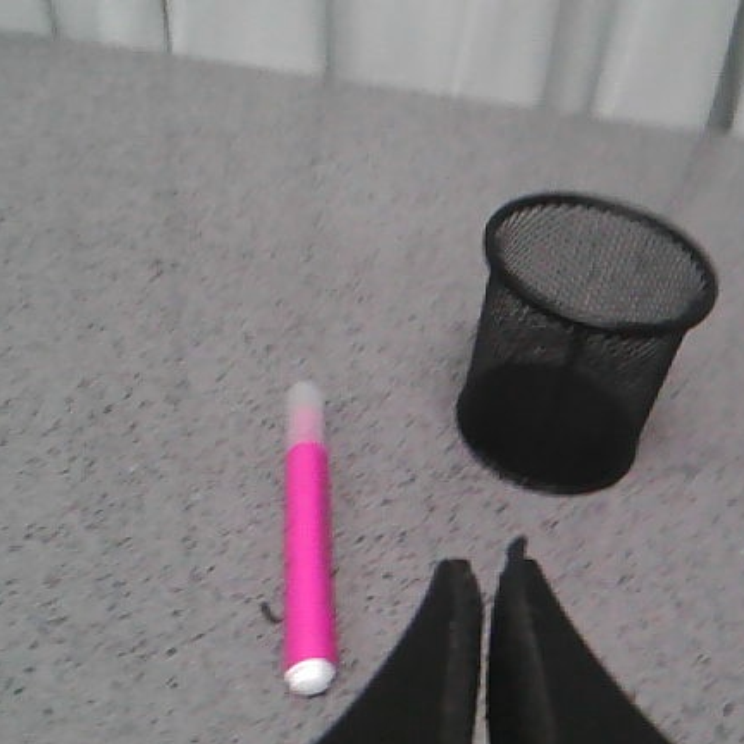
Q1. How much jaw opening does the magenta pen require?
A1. 1.6 cm

